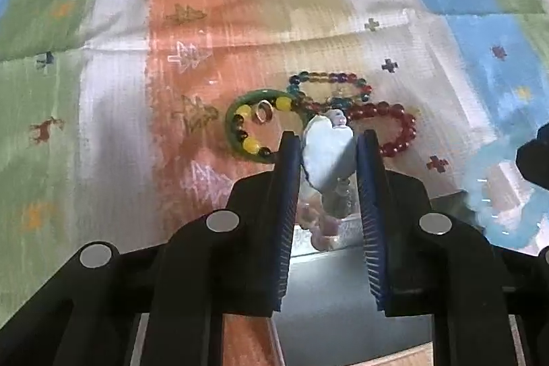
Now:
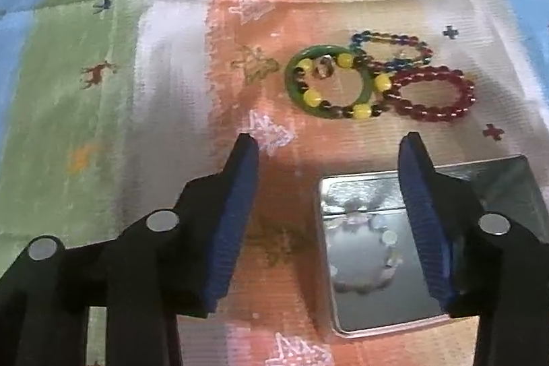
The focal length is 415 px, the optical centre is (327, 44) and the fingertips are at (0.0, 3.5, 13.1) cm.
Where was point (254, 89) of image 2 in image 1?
[195, 140]
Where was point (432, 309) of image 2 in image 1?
[387, 348]
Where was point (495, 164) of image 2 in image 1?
[440, 199]
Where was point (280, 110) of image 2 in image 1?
[222, 159]
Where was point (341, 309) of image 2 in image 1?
[292, 353]
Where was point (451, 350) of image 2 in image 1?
out of view
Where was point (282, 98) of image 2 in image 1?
[223, 147]
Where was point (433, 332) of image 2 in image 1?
out of view
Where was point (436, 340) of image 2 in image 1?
out of view
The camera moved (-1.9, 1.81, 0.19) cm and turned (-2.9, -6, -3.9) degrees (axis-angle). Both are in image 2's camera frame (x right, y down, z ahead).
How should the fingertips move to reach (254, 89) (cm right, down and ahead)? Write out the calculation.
In image 1: (195, 140)
Lens distortion: too large to triangulate
Depth by eye ≈ 32.9 cm
Right of the camera ≈ -5.9 cm
Down from the camera ≈ 3.7 cm
From the fingertips = (right, down, depth) - fingertips = (-5.9, 3.7, 32.9) - (0.0, 3.5, 13.1) = (-5.9, 0.2, 19.8) cm
Between the fingers? no
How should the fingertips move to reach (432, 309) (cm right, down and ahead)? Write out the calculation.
In image 1: (387, 348)
Lens distortion: too large to triangulate
Depth by eye ≈ 17.2 cm
Right of the camera ≈ 5.2 cm
Down from the camera ≈ 13.3 cm
From the fingertips = (right, down, depth) - fingertips = (5.2, 13.3, 17.2) - (0.0, 3.5, 13.1) = (5.2, 9.8, 4.1) cm
Between the fingers? no
